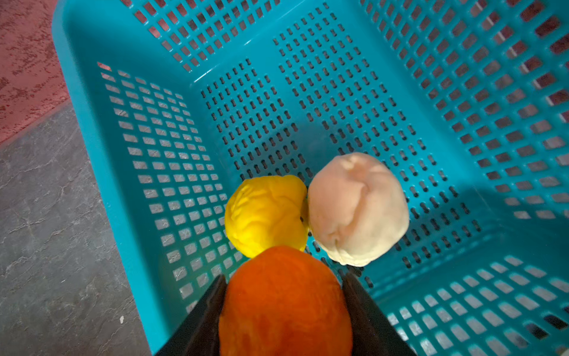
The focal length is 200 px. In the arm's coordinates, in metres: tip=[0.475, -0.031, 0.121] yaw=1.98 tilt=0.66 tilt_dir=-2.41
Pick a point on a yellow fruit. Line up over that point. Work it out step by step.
Yellow fruit: pixel (265, 214)
Where the gripper would land: (279, 287)
Error right in the image: about -0.018 m
Error up in the image: about 0.029 m
Image right, in the arm's axes = (cos(yaw), sin(yaw)) = (cos(1.98), sin(1.98)) = (-0.398, 0.917)
Image up, in the arm's axes = (-sin(yaw), cos(yaw)) = (-0.917, -0.398)
Move = error right * image right + error up * image up = -0.018 * (-0.398, 0.917) + 0.029 * (-0.917, -0.398) = (-0.019, -0.028) m
New position = tip + move = (0.475, -0.031) + (-0.019, -0.028) = (0.456, -0.059) m
Distance to move = sqrt((-0.019)^2 + (-0.028)^2) = 0.034 m
Lined up to begin with (within 0.02 m)? 0.034 >= 0.02, so no
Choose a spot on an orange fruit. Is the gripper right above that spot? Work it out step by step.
Orange fruit: pixel (285, 310)
Where the gripper would land: (279, 287)
Error right in the image: about 0.009 m
Error up in the image: about 0.003 m
Image right, in the arm's axes = (cos(yaw), sin(yaw)) = (cos(1.98), sin(1.98)) = (-0.398, 0.917)
Image up, in the arm's axes = (-sin(yaw), cos(yaw)) = (-0.917, -0.398)
Move = error right * image right + error up * image up = 0.009 * (-0.398, 0.917) + 0.003 * (-0.917, -0.398) = (-0.006, 0.007) m
New position = tip + move = (0.475, -0.031) + (-0.006, 0.007) = (0.469, -0.024) m
Distance to move = sqrt((-0.006)^2 + 0.007^2) = 0.009 m
Lined up (within 0.02 m)? 0.009 < 0.02, so yes
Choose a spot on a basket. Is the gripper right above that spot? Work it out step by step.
Basket: pixel (92, 129)
Where the gripper would land: (279, 287)
Error right in the image: about -0.120 m
Error up in the image: about 0.080 m
Image right, in the arm's axes = (cos(yaw), sin(yaw)) = (cos(1.98), sin(1.98)) = (-0.398, 0.917)
Image up, in the arm's axes = (-sin(yaw), cos(yaw)) = (-0.917, -0.398)
Move = error right * image right + error up * image up = -0.120 * (-0.398, 0.917) + 0.080 * (-0.917, -0.398) = (-0.026, -0.142) m
New position = tip + move = (0.475, -0.031) + (-0.026, -0.142) = (0.449, -0.173) m
Distance to move = sqrt((-0.026)^2 + (-0.142)^2) = 0.144 m
Lined up (within 0.02 m)? 0.144 >= 0.02, so no
